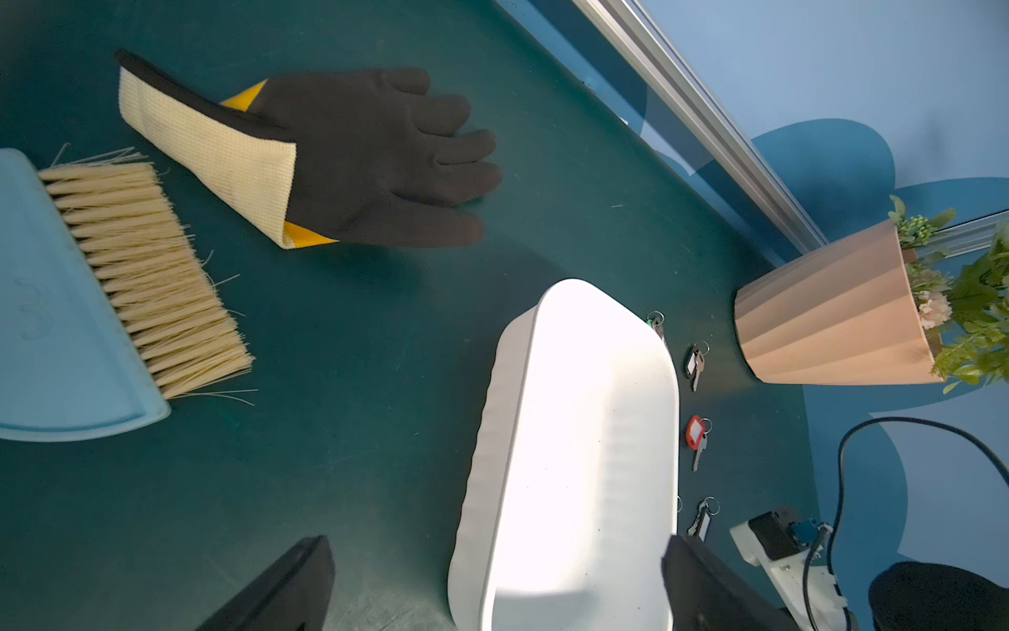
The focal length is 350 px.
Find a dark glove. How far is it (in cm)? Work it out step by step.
Pixel: (334, 156)
Edge pixels: (301, 246), (311, 74)
Size in the image = sqrt((311 - 301)**2 + (246 - 74)**2) = 172 px
Real size ~ 9.5 cm
Distance from the camera = focal length * real size / size in the image = 350 * 9.5 / 172 = 19.3 cm
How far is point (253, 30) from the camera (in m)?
0.21
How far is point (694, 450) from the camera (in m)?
0.41
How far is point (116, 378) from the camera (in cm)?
15.2
